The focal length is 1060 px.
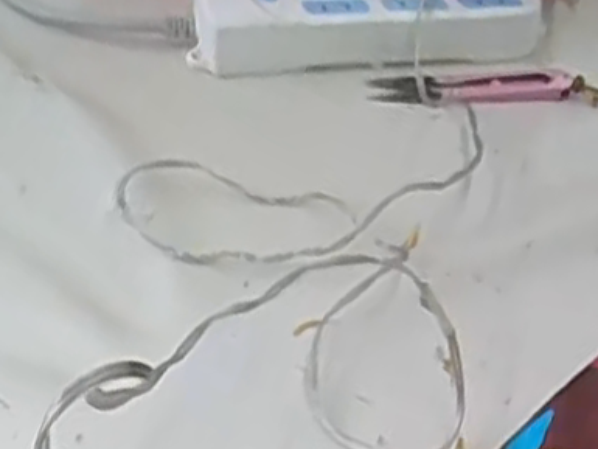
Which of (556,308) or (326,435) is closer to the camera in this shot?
(326,435)

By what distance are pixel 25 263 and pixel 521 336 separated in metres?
0.187

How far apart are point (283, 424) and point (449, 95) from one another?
0.239 m

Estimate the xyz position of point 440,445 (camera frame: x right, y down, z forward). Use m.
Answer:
(0.045, 0.070, 0.341)

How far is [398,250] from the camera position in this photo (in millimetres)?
409

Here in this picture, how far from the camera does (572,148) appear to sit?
0.500 meters

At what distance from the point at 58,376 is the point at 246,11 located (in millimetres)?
246

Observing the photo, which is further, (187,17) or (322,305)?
(187,17)

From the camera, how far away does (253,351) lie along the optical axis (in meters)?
0.370

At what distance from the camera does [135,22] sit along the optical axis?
56.0 centimetres

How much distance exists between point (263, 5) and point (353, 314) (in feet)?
0.723

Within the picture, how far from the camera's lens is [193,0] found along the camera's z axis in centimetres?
55.7

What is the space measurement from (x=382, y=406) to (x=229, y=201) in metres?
0.125

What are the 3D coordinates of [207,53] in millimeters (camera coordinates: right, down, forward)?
(-46, -86, 536)

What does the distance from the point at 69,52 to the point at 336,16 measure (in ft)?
0.452

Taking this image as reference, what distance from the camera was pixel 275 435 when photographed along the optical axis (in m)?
0.342

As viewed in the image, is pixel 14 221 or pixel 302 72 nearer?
pixel 14 221

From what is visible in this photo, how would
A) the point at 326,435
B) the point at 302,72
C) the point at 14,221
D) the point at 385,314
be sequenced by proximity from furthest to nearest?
1. the point at 302,72
2. the point at 14,221
3. the point at 385,314
4. the point at 326,435

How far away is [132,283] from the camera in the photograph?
15.65 inches

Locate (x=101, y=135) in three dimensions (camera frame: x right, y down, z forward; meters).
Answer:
(-0.088, -0.040, 0.477)

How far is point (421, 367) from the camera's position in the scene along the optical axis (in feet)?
1.219

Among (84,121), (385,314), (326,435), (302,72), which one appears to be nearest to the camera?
(326,435)

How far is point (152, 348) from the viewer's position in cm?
37.1
